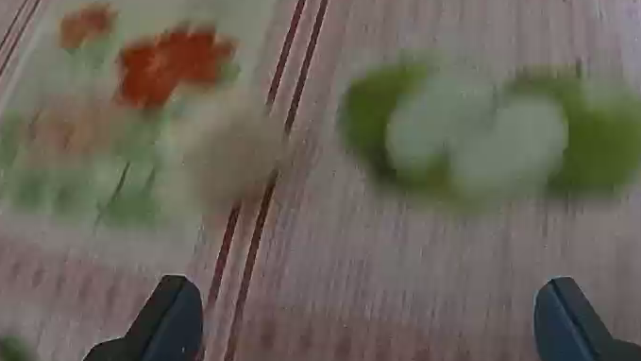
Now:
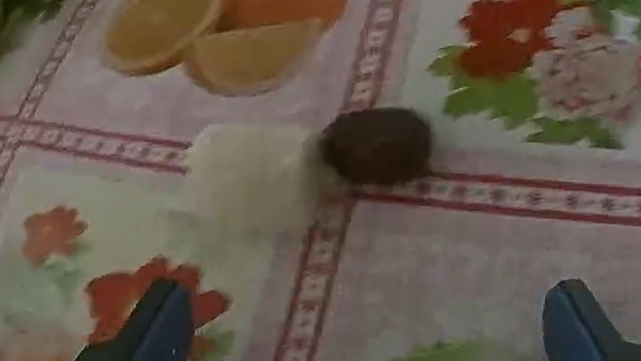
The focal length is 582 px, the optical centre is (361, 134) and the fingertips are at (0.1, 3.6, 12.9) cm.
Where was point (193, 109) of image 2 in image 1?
out of view
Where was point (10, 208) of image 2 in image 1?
[46, 16]
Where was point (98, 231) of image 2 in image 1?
[127, 16]
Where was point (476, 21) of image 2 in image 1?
out of view
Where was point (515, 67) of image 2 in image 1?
out of view
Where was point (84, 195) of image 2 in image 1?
out of view
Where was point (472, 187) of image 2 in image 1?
out of view
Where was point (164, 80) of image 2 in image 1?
out of view
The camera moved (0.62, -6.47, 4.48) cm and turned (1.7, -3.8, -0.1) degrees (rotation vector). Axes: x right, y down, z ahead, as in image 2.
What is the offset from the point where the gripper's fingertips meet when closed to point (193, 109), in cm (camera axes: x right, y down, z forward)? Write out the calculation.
Same point in image 1: out of view, so can't triangulate
Depth by eye: about 17.2 cm
Right of the camera = (x - centre x) * depth / focal length = (193 - 361) * 17.2 / 582 = -5.0 cm
Down from the camera = (y - centre y) * depth / focal length = (109 - 134) * 17.2 / 582 = -0.7 cm
Offset = (right, down, depth) - fingertips = (-5.0, -0.7, 17.2) - (0.1, 3.6, 12.9) = (-5.1, -4.3, 4.3) cm
Between the fingers? no
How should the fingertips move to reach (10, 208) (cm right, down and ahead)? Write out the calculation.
Same point in image 1: (46, 16)
Lens distortion: too large to triangulate
Depth by eye: about 16.6 cm
Right of the camera: about -11.6 cm
Down from the camera: about 2.4 cm
Offset = (right, down, depth) - fingertips = (-11.6, 2.4, 16.6) - (0.1, 3.6, 12.9) = (-11.7, -1.2, 3.7) cm
Between the fingers? no
